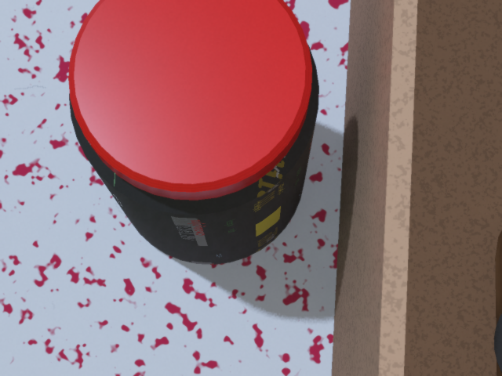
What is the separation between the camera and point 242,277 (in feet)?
1.367

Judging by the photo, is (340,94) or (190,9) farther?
(340,94)

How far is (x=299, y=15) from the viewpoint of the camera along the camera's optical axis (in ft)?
1.444

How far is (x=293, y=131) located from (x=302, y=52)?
0.076ft

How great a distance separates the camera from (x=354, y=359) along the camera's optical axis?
0.306 m

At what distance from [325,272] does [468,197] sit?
6.6 centimetres

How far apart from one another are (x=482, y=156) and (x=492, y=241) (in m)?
0.035

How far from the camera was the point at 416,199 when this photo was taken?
0.420 metres

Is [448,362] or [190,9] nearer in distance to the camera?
[190,9]

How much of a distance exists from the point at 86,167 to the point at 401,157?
0.669ft

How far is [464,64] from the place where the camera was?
0.432m

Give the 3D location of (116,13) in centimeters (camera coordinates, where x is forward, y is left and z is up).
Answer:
(30.0, 3.9, 5.1)

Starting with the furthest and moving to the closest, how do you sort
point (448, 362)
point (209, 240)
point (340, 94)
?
point (340, 94) → point (448, 362) → point (209, 240)

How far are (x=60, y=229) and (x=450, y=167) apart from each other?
16.1 cm

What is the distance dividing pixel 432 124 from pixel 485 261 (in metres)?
0.060

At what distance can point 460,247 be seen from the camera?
41.5 centimetres

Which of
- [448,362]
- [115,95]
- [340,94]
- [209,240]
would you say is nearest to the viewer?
[115,95]

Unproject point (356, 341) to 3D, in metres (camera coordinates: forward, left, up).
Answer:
(0.305, -0.031, -0.045)

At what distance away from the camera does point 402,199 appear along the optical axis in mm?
250

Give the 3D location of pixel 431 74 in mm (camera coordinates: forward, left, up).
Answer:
(431, -75, 47)

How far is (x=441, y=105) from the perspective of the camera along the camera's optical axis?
1.404 ft

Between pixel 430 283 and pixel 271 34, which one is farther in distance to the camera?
pixel 430 283

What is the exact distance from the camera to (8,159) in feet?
1.404
